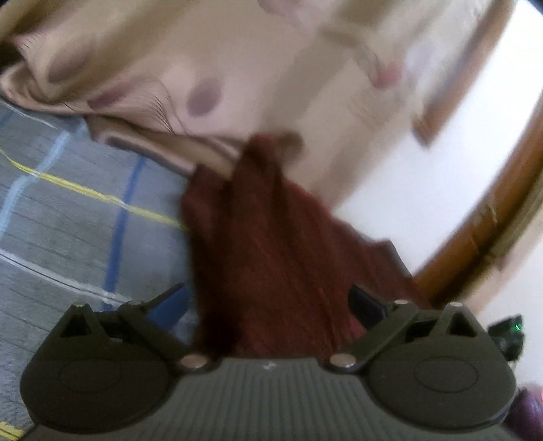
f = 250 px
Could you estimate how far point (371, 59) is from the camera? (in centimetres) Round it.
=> about 34 cm
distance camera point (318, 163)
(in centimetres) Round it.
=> about 50 cm
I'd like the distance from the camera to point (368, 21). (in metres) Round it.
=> about 0.29 m
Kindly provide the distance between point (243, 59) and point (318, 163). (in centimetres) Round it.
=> about 25 cm
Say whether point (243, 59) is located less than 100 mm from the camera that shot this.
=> no
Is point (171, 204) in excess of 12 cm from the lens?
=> yes
